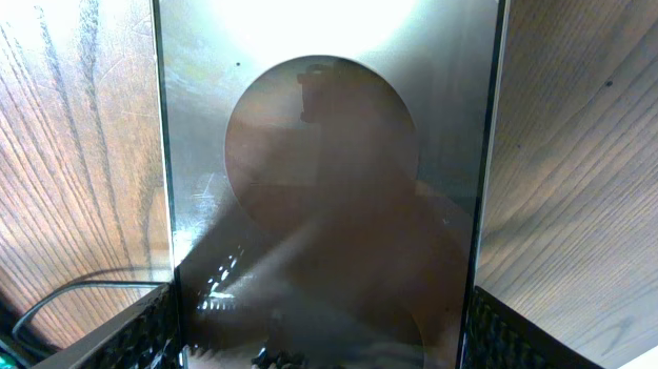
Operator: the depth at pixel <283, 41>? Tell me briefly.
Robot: From where the picture was taken, pixel <283, 41> is about 7.2 cm away.
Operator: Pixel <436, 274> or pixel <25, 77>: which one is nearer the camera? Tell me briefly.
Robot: Depth-wise, of pixel <436, 274> and pixel <25, 77>, the nearer is pixel <436, 274>.
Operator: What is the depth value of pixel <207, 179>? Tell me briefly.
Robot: From the viewpoint of this photo, pixel <207, 179> is 8.4 cm away.
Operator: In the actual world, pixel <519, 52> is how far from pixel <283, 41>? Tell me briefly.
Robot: The distance of pixel <519, 52> from pixel <283, 41> is about 14.8 cm.
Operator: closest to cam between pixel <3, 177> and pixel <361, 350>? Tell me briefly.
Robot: Of pixel <3, 177> and pixel <361, 350>, the one in front from the camera's view is pixel <361, 350>.
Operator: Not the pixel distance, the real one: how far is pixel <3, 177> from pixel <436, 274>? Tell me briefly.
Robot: A string stretched from pixel <3, 177> to pixel <436, 274> would measure 25.0 cm.
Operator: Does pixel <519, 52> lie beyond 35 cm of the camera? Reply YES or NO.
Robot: NO
